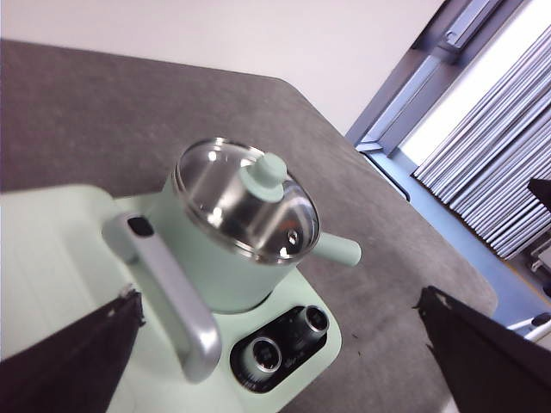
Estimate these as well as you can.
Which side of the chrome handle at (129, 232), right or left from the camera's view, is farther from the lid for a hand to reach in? left
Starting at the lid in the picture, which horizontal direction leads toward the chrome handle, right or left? left
